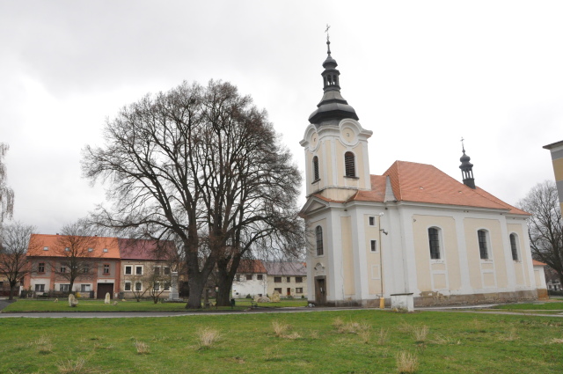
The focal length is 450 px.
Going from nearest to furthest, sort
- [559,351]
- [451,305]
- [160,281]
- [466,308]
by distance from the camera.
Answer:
[559,351] → [466,308] → [451,305] → [160,281]

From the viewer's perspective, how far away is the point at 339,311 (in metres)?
24.8

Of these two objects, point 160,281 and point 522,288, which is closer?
point 522,288

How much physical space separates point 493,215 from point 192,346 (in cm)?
3515

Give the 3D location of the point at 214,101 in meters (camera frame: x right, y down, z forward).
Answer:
(-4.59, -5.82, 30.44)

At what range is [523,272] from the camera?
40.3 metres

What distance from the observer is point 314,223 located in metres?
36.5

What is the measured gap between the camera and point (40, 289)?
2291 inches

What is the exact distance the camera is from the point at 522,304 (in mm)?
31359

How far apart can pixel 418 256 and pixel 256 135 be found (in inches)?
614

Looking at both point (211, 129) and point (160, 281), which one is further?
point (160, 281)

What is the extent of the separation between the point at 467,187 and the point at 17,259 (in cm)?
4759

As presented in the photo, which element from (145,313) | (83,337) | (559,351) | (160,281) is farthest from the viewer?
(160,281)

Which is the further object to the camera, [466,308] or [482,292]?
[482,292]

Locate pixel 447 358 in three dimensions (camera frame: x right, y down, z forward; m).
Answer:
(3.57, 3.69, 9.60)

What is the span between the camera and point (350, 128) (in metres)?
37.1

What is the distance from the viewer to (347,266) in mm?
33281

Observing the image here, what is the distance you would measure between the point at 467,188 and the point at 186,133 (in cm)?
2616

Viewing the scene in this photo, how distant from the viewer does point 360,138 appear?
3747 centimetres

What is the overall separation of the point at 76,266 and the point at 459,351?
160 ft

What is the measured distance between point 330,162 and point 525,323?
2153 cm

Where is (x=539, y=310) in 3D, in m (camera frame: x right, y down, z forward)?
(13.34, 6.36, 23.06)

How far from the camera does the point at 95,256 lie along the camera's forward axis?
2424 inches
